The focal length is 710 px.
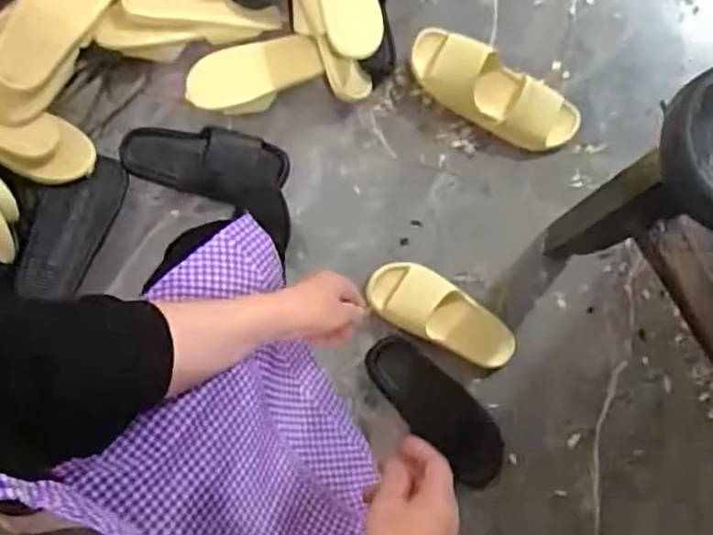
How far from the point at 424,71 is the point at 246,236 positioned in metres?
0.65

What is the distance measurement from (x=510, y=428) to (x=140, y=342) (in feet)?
2.61

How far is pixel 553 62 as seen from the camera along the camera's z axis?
1.29 meters

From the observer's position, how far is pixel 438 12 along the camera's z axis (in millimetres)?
1324

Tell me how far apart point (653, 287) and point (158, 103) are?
0.90 m

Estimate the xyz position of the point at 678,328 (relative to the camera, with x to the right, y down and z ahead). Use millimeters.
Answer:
(546, 103, 1198)

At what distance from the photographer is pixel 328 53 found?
1.16 meters

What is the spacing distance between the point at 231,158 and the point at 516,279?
52.9cm

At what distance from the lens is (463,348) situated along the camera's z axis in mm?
1147

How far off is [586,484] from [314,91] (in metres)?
0.82

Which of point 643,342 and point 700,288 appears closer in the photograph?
point 700,288

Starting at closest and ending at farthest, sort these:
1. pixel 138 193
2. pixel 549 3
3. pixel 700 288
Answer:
pixel 700 288
pixel 138 193
pixel 549 3

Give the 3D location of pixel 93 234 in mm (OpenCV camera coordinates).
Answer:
(-442, -55, 1184)

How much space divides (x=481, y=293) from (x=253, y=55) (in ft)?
1.87

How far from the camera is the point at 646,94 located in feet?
4.25

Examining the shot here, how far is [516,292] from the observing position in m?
1.21

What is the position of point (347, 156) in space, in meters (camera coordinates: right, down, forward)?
(-0.015, -0.195, 1.240)

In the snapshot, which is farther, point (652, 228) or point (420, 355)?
point (420, 355)

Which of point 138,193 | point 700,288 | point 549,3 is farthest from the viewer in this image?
point 549,3

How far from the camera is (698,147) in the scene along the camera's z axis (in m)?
0.30

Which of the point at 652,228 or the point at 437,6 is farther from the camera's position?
the point at 437,6

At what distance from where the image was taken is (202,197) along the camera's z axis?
3.955 ft

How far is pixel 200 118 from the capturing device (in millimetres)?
1209
